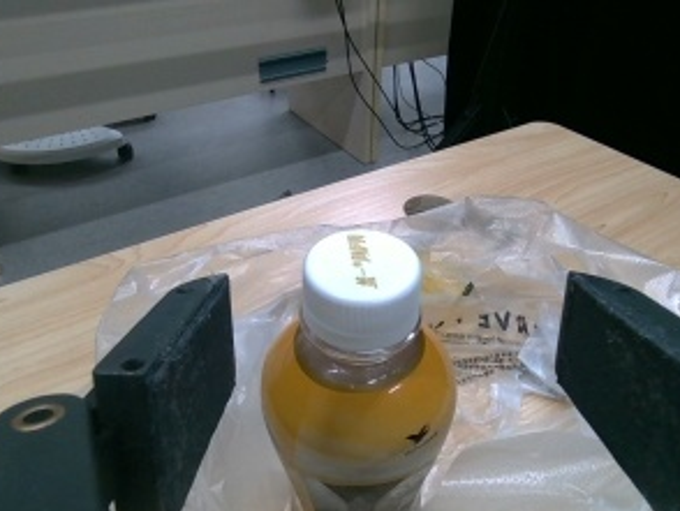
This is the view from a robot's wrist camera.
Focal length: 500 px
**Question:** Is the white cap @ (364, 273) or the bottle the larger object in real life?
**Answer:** The bottle

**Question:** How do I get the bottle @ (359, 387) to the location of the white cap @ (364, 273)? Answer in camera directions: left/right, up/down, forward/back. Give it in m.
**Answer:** 0.001 m right, 0.029 m up and 0.009 m back

